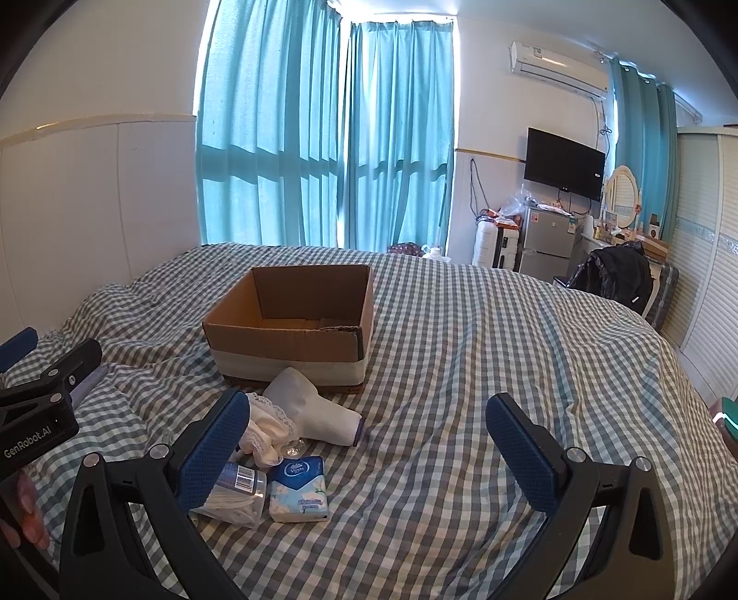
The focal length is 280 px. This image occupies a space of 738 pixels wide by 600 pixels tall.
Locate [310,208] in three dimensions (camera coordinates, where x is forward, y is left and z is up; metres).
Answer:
(1.808, 0.392, 0.685)

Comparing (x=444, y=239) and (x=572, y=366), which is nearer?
(x=572, y=366)

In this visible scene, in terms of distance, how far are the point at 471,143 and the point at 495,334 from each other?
2.035 meters

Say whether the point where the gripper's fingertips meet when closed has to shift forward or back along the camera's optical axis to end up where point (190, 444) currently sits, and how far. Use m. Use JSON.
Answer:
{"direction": "back", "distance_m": 0.064}

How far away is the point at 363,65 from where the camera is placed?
1794 millimetres

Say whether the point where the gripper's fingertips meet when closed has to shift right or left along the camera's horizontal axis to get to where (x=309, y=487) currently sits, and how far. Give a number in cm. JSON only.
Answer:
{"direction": "left", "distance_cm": 5.6}

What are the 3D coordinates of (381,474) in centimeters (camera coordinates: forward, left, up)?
(26.6, -1.3, -17.4)

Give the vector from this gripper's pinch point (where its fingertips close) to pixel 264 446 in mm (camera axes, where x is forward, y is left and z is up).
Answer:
(121, 107, -101)

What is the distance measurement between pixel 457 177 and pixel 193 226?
1.932 m

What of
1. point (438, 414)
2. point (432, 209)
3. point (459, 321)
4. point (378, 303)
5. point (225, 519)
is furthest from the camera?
point (432, 209)

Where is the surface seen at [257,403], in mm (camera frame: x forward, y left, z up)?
(278, 119, -100)

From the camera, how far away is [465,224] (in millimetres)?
2158

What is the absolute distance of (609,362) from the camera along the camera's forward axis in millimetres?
359

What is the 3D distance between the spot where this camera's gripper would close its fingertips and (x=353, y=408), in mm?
250

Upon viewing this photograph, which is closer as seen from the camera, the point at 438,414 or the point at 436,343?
the point at 438,414

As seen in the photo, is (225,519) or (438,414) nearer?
(225,519)

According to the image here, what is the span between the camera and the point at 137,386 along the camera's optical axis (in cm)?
32.3

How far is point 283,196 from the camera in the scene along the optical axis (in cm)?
149.7

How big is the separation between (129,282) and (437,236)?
7.382 feet

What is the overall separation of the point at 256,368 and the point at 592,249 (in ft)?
7.557

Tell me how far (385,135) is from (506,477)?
247.0cm

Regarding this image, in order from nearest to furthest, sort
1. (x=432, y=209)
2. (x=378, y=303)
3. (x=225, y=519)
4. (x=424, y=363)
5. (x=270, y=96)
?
1. (x=225, y=519)
2. (x=424, y=363)
3. (x=378, y=303)
4. (x=270, y=96)
5. (x=432, y=209)

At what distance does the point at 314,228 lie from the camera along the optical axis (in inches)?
75.41

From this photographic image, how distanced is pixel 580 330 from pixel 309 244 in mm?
1713

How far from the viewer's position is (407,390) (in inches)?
15.15

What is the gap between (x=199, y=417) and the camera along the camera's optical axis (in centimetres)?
30.7

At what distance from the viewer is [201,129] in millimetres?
788
